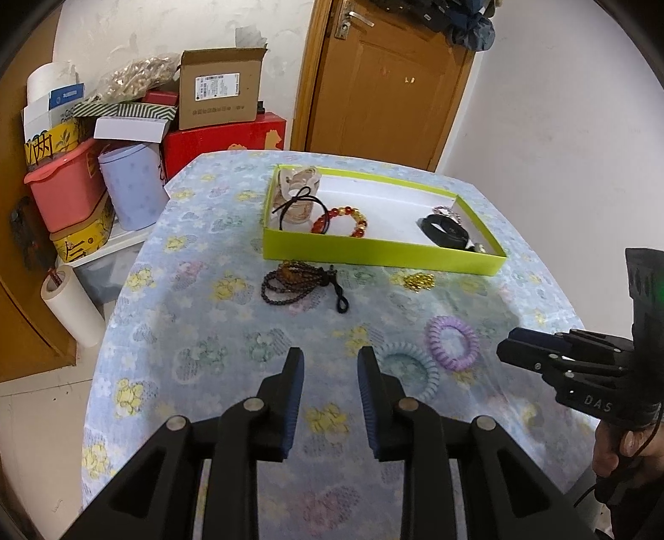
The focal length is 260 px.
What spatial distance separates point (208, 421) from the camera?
0.068 metres

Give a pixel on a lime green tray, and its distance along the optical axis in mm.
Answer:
[375, 250], 236 mm

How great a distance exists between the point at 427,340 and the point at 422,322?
0.018 metres

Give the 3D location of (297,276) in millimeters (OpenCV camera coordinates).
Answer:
(-28, 5, 212)

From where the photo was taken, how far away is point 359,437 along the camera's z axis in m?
0.135

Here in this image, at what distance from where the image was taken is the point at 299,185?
27.7 cm

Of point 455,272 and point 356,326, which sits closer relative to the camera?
point 356,326

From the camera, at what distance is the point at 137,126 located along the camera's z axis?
1.427 feet

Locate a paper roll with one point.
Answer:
(71, 305)

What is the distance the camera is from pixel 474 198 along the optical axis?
1.538 feet

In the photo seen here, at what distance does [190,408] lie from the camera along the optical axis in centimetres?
12.6

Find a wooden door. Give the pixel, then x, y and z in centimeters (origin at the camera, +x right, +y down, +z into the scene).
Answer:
(388, 81), at (24.1, -81.6, 88.8)

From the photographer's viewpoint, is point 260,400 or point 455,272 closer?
point 260,400

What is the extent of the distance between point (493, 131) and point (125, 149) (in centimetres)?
158.2

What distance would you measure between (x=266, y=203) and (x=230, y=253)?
0.194 feet

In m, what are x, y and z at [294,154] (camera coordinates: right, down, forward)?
(-0.068, -0.213, 0.441)

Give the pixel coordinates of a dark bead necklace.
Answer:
(291, 282)

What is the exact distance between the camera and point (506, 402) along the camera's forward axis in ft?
0.532

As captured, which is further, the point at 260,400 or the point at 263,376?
the point at 263,376

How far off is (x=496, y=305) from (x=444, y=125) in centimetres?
135.4

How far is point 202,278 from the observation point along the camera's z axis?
0.202 metres

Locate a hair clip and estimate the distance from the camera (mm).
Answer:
[297,187], 275 mm
